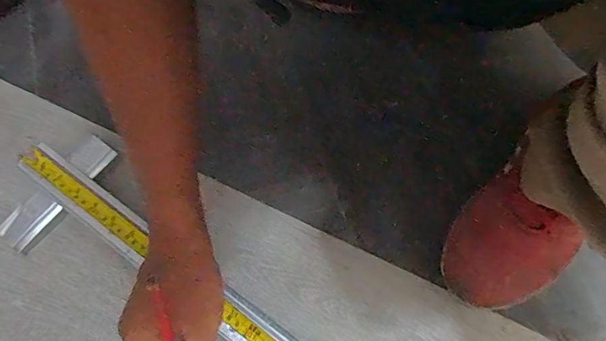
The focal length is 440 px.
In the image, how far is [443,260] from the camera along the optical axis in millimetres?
446

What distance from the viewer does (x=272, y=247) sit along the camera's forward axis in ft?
1.564

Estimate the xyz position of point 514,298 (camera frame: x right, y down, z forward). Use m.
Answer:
(0.199, 0.120, 0.421)

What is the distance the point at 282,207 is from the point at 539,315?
27.9cm

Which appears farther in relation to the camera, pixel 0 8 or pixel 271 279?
pixel 0 8

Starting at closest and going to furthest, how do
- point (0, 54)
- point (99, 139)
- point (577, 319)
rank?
1. point (577, 319)
2. point (99, 139)
3. point (0, 54)

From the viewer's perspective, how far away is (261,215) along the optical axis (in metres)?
0.488

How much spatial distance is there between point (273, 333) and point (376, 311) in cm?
10.7

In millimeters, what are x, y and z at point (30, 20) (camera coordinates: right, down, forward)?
(-369, -203, 593)

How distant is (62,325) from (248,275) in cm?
19.4

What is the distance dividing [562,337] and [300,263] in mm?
263

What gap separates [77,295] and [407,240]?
1.148ft

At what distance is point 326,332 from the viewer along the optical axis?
1.438 feet

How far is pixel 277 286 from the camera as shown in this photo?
46.0 cm

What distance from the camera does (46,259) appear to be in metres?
0.472

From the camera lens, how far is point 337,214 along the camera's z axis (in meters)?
0.487

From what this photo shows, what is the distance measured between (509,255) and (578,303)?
97 mm

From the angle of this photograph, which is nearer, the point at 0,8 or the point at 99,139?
the point at 99,139

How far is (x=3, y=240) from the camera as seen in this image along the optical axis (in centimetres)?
47.1

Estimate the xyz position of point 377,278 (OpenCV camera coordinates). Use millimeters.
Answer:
(76, 110, 454)

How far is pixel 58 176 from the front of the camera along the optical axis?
45.8 centimetres

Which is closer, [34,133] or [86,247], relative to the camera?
[86,247]

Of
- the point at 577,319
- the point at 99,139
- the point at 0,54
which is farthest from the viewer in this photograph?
the point at 0,54
